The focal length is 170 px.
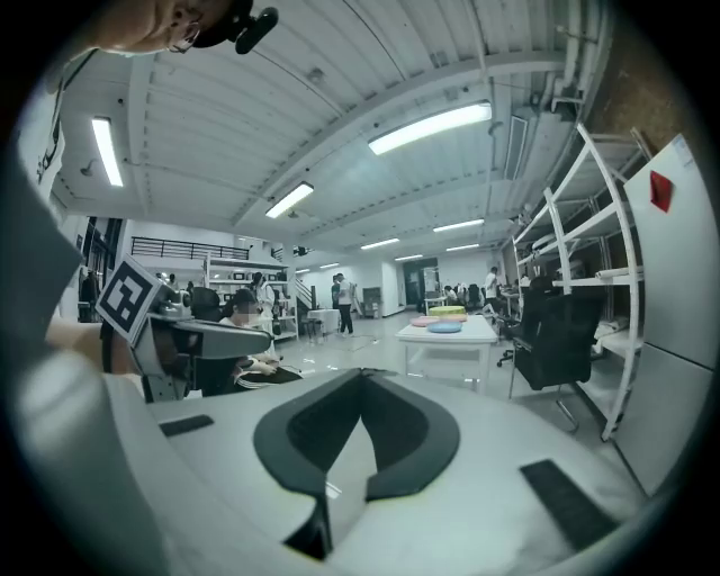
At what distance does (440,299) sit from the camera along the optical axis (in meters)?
4.852

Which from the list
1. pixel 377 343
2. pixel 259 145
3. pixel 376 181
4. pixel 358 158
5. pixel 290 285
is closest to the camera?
pixel 259 145

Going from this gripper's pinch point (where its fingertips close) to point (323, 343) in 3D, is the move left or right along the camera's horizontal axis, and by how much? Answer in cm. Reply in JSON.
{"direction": "left", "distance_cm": 84.8}

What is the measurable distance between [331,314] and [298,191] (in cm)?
320.6

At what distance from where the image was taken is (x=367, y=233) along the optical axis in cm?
518.6

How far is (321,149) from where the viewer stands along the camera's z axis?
1.602 meters

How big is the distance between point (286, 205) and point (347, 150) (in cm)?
126.7

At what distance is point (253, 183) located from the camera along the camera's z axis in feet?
7.455

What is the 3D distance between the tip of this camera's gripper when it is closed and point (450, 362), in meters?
1.189

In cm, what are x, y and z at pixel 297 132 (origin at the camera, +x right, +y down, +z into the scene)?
(-72.9, -173.5, 149.5)

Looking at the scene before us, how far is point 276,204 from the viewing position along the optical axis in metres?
2.409

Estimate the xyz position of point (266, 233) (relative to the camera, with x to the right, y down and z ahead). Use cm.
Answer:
(-253.3, -132.9, 408.4)

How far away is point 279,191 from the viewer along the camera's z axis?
2591 millimetres

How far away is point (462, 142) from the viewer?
164.5 cm

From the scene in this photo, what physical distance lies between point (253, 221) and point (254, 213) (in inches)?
16.87

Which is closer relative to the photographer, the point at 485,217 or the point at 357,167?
the point at 357,167

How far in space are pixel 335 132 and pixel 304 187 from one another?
882 millimetres

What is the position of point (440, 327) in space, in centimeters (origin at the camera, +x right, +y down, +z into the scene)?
(51.9, 29.3, 103.4)

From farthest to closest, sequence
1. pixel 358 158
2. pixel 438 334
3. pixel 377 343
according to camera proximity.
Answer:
pixel 377 343
pixel 358 158
pixel 438 334

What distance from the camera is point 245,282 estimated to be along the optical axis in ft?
9.913

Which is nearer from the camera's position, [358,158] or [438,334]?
[438,334]

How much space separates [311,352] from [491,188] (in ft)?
15.845

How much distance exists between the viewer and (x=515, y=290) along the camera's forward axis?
3.899 m

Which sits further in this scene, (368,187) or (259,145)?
(368,187)

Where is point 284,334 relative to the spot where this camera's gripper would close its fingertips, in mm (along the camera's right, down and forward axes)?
(-1928, 1238, 3844)

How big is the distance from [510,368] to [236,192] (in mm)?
4984

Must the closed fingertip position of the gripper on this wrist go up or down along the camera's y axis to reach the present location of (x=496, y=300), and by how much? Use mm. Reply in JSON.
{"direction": "down", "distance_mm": 405}
